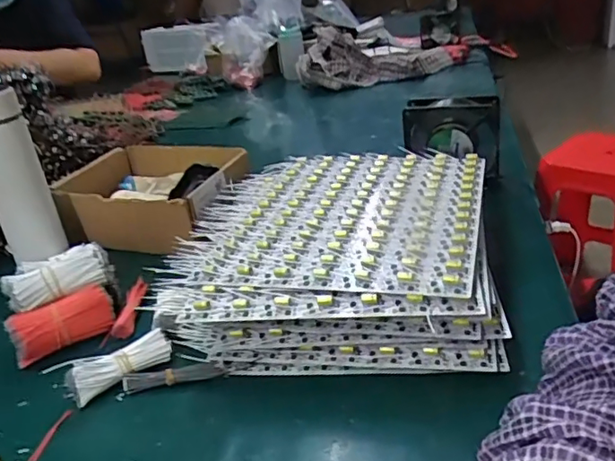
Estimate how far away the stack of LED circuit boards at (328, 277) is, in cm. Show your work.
Endpoints: (143, 307), (498, 300)
Real span ≈ 37.0 cm
Span in the image = √((498 − 143)² + (307 − 300)²) = 355 px
Focal length ≈ 560 px
Distance from the camera = focal length × real span ÷ span in the image = 560 × 37.0 ÷ 355 = 58.4 cm
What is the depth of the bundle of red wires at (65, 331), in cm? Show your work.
Endpoints: (12, 343), (113, 304)
Real span ≈ 10.4 cm
Span in the image = √((113 − 12)² + (343 − 304)²) = 108 px
Distance from the camera = focal length × real span ÷ span in the image = 560 × 10.4 ÷ 108 = 53.9 cm
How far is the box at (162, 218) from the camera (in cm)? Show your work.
Endpoints: (67, 176), (239, 178)
Real span ≈ 22.9 cm
Span in the image = √((239 − 67)² + (178 − 176)²) = 172 px
Distance from the camera = focal length × real span ÷ span in the image = 560 × 22.9 ÷ 172 = 74.6 cm
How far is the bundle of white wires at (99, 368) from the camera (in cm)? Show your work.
Endpoints: (64, 385), (171, 346)
Real span ≈ 10.1 cm
Span in the image = √((171 − 64)² + (385 − 346)²) = 114 px
Distance from the camera = focal length × real span ÷ span in the image = 560 × 10.1 ÷ 114 = 49.6 cm
